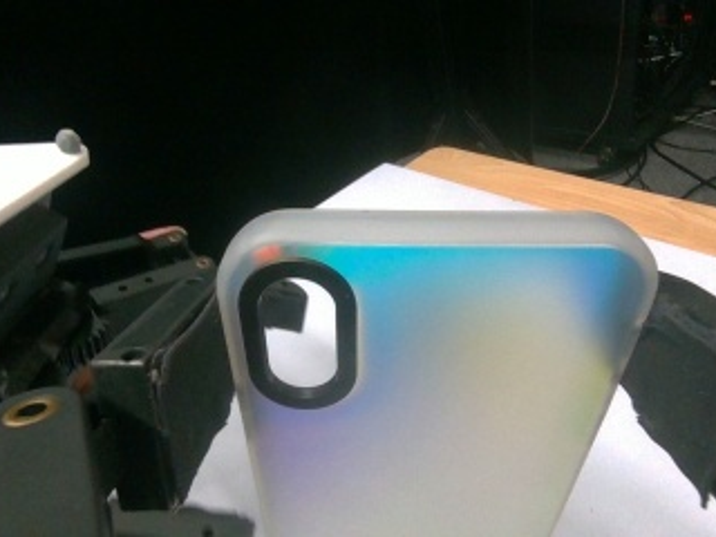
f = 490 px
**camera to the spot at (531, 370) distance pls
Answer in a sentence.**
It's roughly 7.9cm from the lens.

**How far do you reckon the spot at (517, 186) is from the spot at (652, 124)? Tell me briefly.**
Just about 135.3cm.

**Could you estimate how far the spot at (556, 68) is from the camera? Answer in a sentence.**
The spot at (556, 68) sits about 141.1cm away.

